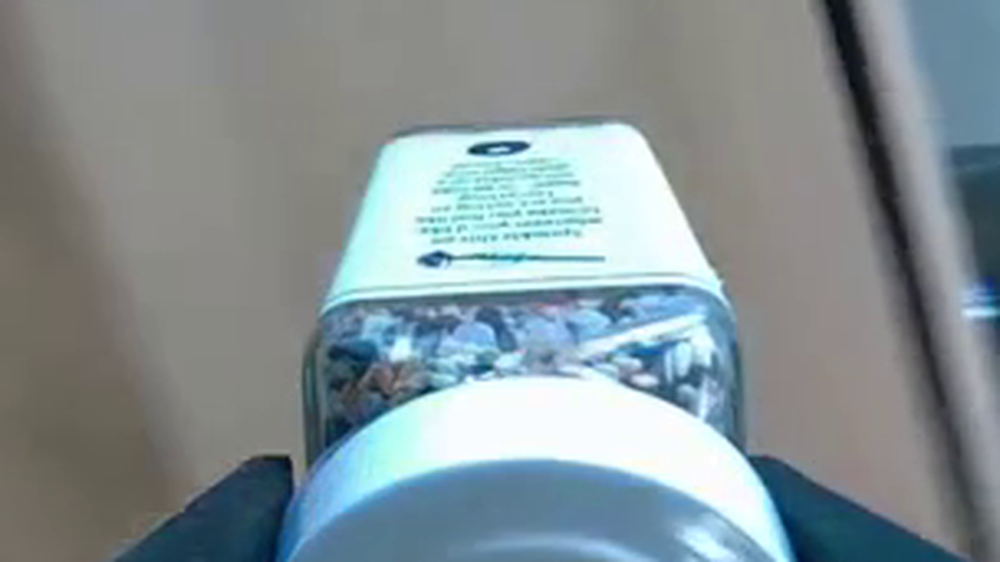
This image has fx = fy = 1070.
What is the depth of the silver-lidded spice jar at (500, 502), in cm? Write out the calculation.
Real size ~ 3.7 cm
Endpoints: (297, 502), (768, 502)
Size in the image = 768 - 297 = 471 px
Distance from the camera = focal length * real size / size in the image = 1070 * 3.7 / 471 = 8.4 cm
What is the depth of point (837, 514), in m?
0.090
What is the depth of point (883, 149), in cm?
29.2
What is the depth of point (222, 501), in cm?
9.3
